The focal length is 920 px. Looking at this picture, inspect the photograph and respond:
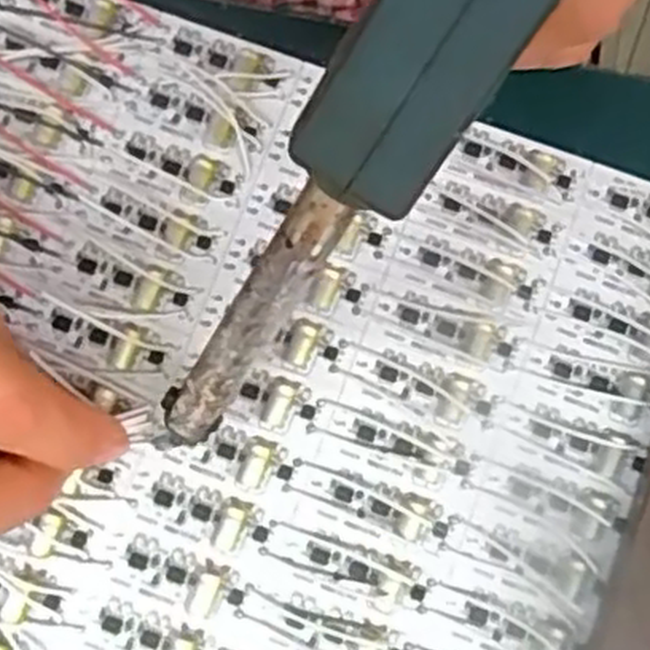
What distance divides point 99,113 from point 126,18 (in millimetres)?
31

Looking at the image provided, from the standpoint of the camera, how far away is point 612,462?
0.25 meters

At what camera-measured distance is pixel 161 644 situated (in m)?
0.25

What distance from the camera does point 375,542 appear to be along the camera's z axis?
25.1cm

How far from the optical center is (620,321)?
0.835 ft

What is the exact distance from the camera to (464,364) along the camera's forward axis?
0.847ft

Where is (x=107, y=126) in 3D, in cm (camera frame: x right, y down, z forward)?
(-6.3, -5.8, 28.6)

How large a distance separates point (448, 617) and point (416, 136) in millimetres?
136

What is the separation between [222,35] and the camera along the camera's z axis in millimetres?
288

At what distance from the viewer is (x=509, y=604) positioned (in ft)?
0.80

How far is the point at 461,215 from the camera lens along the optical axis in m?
0.27

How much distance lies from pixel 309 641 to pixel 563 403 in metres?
0.10

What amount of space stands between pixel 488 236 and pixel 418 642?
11.6cm

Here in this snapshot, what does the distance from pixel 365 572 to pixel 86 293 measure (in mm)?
113

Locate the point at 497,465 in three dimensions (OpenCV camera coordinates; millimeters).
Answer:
(49, 39, 252)

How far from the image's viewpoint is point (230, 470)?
26.1 cm

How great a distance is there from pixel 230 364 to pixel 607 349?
109mm

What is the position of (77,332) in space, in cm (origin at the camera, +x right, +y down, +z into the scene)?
(-6.9, 0.2, 27.4)
